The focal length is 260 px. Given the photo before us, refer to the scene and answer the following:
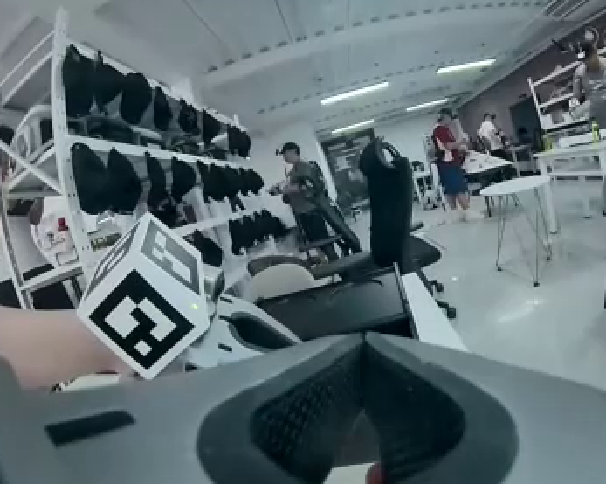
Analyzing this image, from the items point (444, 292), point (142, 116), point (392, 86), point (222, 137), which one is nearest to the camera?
point (142, 116)

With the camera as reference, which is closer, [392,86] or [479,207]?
[479,207]

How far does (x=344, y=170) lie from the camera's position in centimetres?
448.4

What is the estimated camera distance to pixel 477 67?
11.304 ft

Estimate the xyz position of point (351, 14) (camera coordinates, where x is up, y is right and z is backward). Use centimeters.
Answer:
(253.3, 43.2, -229.6)

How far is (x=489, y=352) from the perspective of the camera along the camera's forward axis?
1.089m

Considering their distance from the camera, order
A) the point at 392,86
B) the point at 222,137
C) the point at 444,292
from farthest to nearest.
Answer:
the point at 392,86, the point at 222,137, the point at 444,292

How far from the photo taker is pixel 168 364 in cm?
16.9

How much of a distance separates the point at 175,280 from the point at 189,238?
4.392 ft

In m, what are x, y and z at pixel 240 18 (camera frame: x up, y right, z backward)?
(2.117, -0.722, -2.075)

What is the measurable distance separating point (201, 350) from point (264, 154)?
4.804 metres

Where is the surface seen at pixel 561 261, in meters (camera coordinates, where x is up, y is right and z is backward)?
(-0.206, 1.832, -1.356)

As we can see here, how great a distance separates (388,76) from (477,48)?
1746 mm

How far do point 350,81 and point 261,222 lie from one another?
3341mm

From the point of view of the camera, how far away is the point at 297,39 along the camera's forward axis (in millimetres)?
2652

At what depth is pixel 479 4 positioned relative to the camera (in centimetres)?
206.4

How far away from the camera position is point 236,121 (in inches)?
98.13

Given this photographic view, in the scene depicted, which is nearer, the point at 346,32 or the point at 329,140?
the point at 346,32

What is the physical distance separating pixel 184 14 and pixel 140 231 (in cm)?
275.5

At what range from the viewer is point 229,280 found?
5.447ft

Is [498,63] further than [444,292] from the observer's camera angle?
Yes

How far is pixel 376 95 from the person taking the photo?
13.315 ft

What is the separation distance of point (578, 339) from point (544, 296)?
444 millimetres
